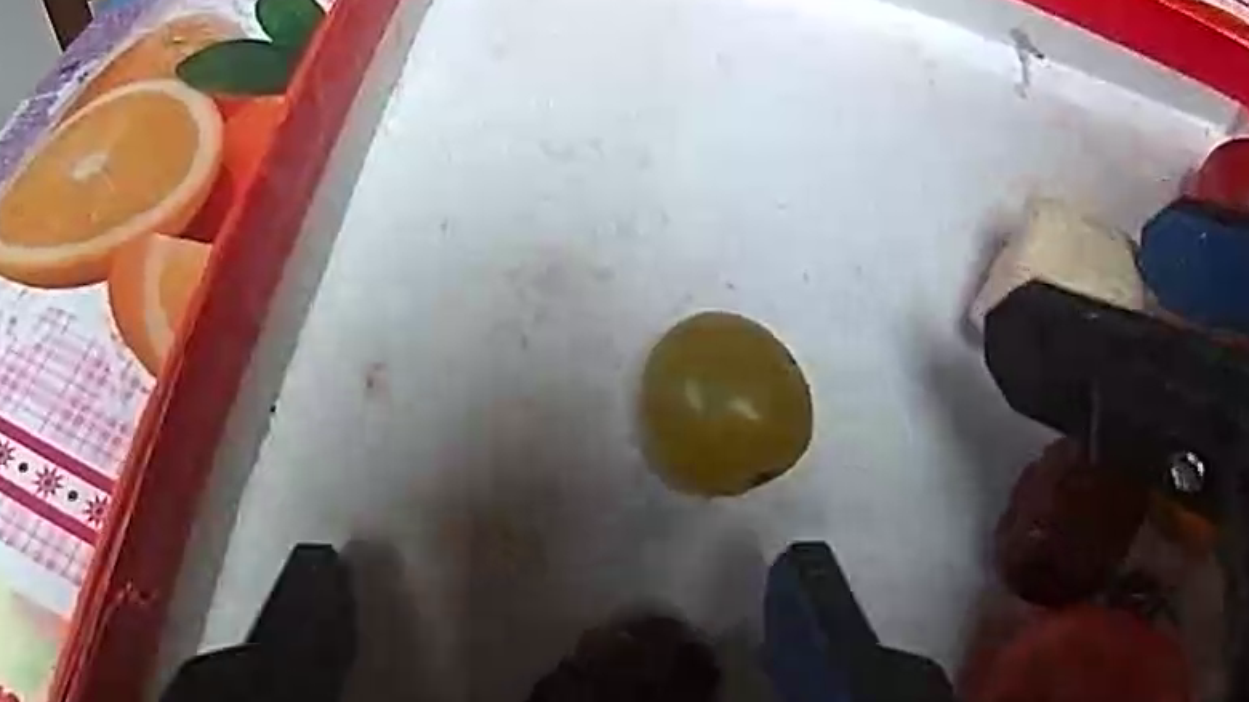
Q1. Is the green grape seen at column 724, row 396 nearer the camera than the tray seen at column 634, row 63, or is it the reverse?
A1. green grape

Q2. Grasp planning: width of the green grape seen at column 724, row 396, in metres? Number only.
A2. 0.023

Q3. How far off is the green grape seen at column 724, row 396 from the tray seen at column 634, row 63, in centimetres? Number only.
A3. 7.8

